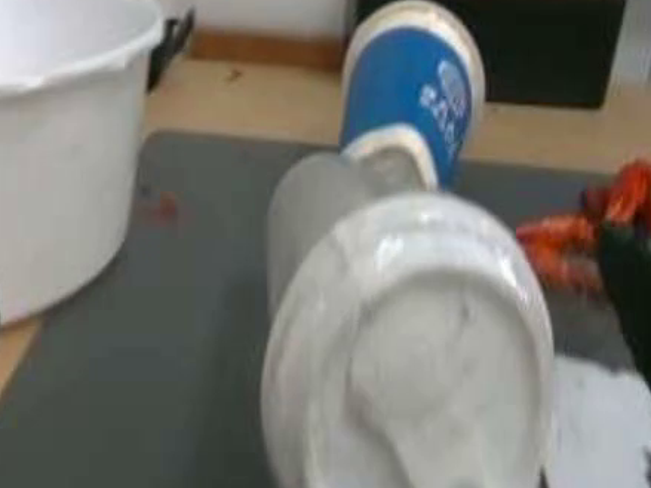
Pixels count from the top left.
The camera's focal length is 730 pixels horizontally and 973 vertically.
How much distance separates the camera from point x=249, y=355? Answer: 296 mm from the camera.
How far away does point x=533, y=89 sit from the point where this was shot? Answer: Around 670 mm.
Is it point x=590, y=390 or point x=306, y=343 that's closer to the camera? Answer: Point x=306, y=343, I think.
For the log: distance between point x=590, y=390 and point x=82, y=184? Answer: I'd say 210 mm.
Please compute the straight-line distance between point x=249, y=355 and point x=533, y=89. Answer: About 452 mm.
